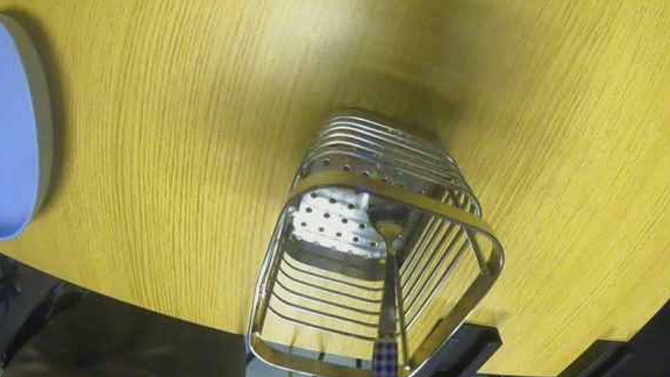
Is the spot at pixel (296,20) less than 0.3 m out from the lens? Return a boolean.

true

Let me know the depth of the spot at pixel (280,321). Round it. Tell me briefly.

Around 0.27 m.

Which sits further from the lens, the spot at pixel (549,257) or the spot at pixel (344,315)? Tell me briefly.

The spot at pixel (344,315) lies farther out.

